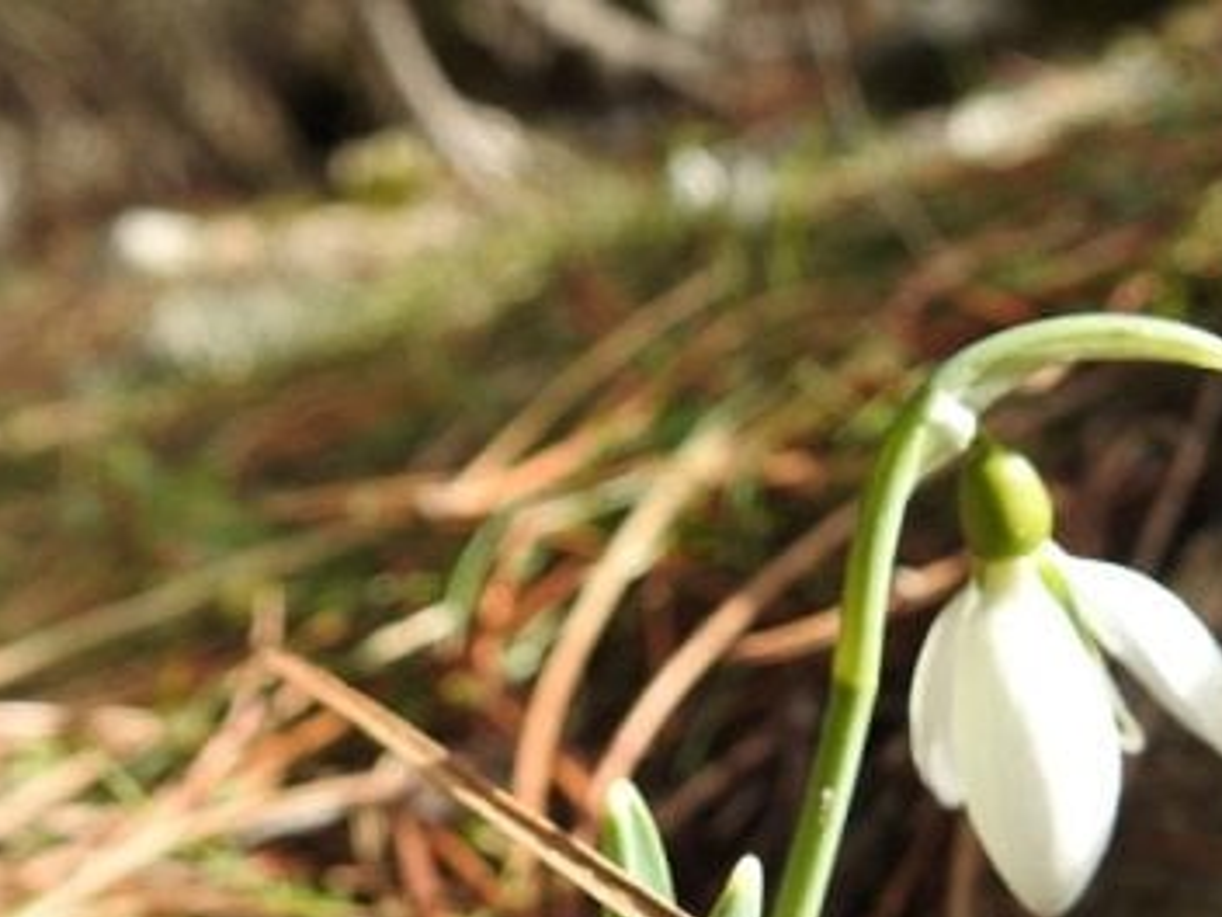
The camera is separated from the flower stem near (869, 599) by 7.2 inches.
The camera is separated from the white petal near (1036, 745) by 7.3 inches.
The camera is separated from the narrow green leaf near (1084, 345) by 7.1 inches.
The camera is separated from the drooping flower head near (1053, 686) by 7.3 inches.
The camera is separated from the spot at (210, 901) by 11.6 inches.
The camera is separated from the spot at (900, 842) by 11.1 inches.
